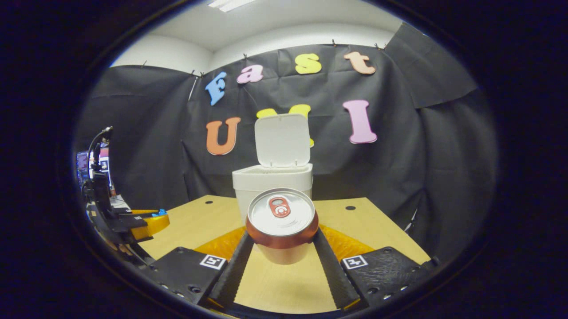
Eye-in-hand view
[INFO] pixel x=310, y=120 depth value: 0.792 m
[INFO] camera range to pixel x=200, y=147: 0.960 m
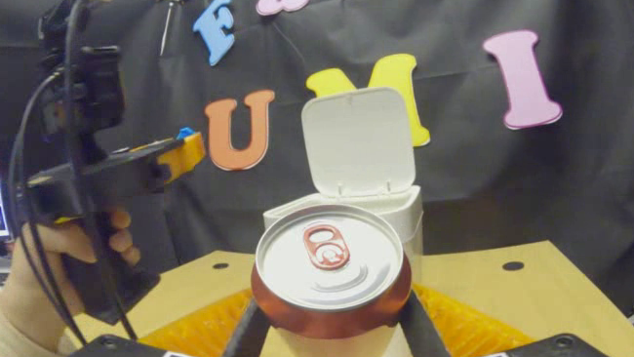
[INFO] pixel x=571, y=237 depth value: 0.645 m
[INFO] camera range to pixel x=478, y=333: 0.087 m
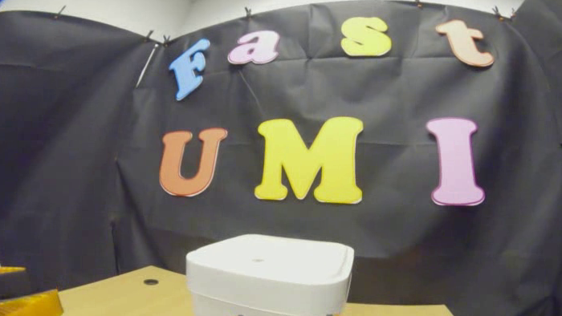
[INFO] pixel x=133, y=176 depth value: 0.990 m
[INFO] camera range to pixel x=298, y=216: 0.779 m
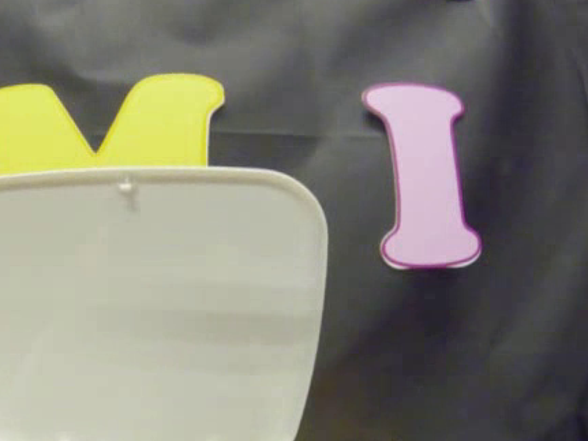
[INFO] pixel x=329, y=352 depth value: 0.600 m
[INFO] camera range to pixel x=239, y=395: 0.215 m
